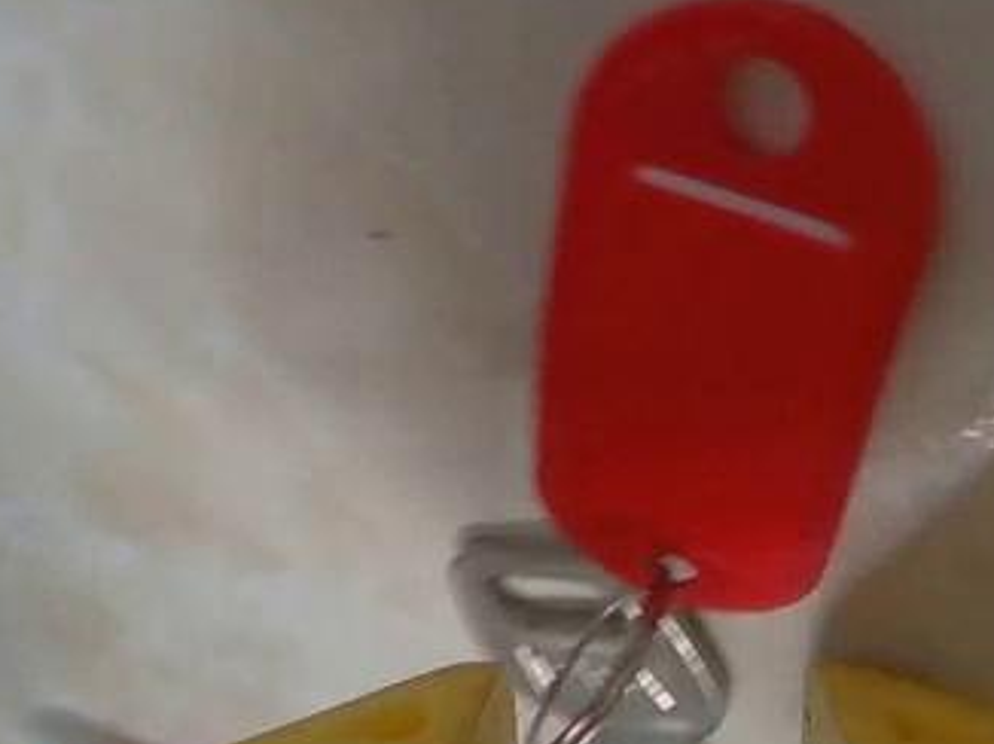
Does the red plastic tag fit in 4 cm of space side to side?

Yes.

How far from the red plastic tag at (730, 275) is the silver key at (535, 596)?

The distance is about 4.7 cm.

